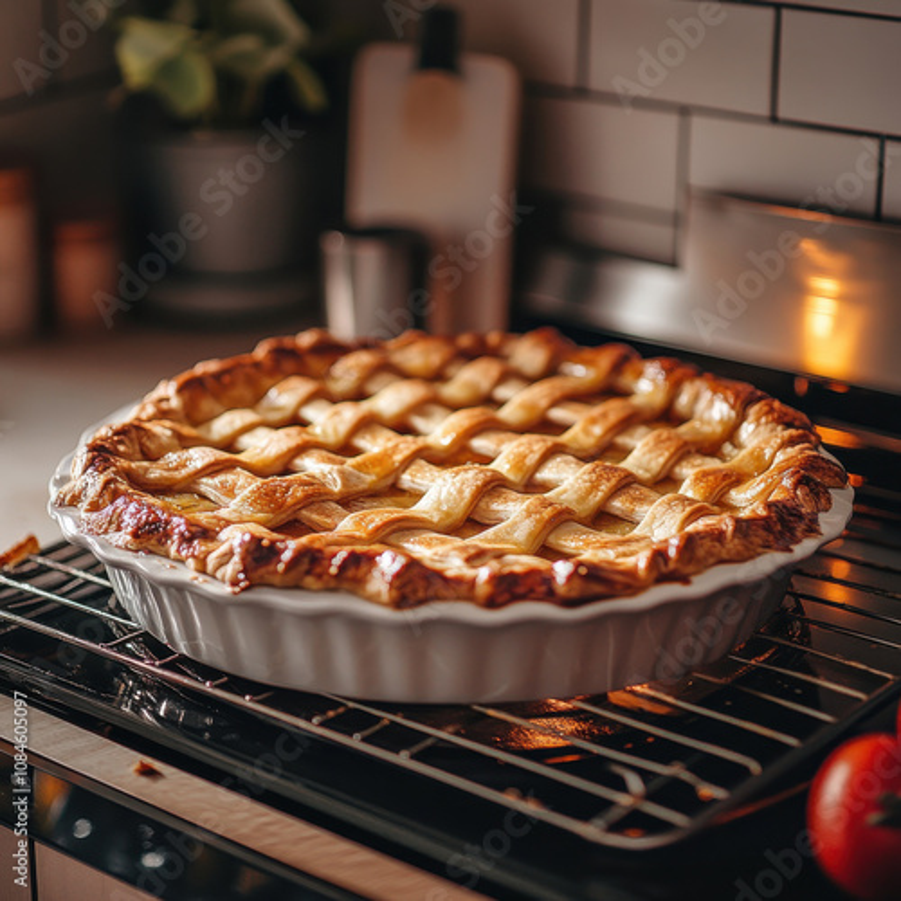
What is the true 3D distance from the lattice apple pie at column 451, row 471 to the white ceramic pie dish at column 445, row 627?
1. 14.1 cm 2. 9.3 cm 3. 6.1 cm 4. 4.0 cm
2
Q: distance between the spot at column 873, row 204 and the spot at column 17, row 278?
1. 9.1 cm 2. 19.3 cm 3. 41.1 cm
3
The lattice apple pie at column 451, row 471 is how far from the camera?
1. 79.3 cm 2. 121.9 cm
1
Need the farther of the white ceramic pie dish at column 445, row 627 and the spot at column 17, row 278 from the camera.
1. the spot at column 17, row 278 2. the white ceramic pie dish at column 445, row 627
1
